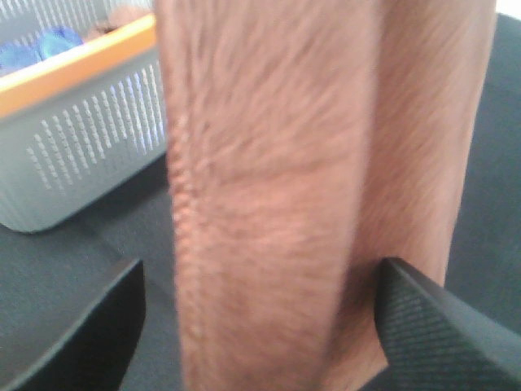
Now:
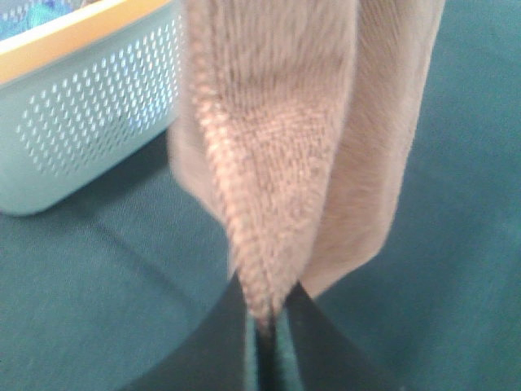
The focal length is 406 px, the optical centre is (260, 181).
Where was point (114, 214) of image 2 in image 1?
[117, 232]
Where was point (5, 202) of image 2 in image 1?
[14, 219]
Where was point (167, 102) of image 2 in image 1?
hidden
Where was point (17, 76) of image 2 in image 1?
[29, 104]
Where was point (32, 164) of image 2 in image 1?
[41, 184]
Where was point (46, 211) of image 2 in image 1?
[53, 228]
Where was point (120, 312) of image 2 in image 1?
hidden
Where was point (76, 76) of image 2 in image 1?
[84, 102]
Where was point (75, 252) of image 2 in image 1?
[79, 268]
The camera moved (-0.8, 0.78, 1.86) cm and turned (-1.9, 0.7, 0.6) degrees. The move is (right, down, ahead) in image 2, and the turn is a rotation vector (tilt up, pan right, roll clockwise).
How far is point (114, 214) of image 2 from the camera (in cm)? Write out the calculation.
Match in image 1: (117, 232)
Lens distortion: small
Without the rotation = (117, 232) rotated by (1.9, -0.7, -0.6) degrees = (112, 220)
Parallax in y = 220 - 214 = 6 px, too small to triangulate
Estimated depth ~ 43.6 cm
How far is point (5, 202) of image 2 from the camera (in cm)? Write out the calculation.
Match in image 1: (14, 219)
Lens distortion: small
Without the rotation = (14, 219) rotated by (1.9, -0.7, -0.6) degrees = (8, 208)
Parallax in y = 208 - 202 = 6 px, too small to triangulate
Estimated depth ~ 40.9 cm
